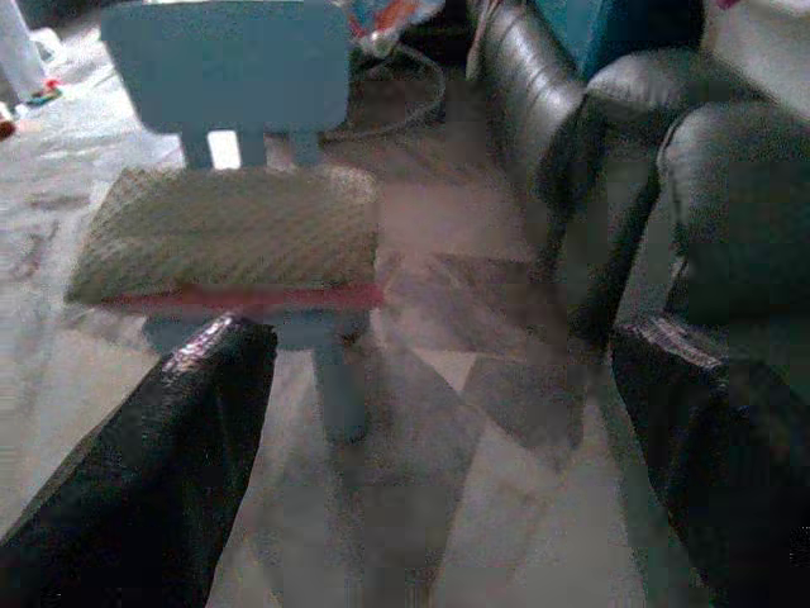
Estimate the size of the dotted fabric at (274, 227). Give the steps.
Actual size ≈ 41.5 cm
Edge pixels: (86, 238), (376, 222)
Size in the image = √((376 − 86)² + (238 − 222)²) = 290 px
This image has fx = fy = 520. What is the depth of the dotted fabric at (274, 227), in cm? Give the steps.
Depth = focal length × actual size / size in the image = 520 × 41.5 / 290 = 74.4 cm
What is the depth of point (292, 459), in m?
0.919
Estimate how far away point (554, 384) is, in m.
1.023
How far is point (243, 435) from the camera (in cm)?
8.7
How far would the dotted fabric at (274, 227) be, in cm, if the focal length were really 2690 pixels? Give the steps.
Depth = focal length × actual size / size in the image = 2690 × 41.5 / 290 = 384.9 cm
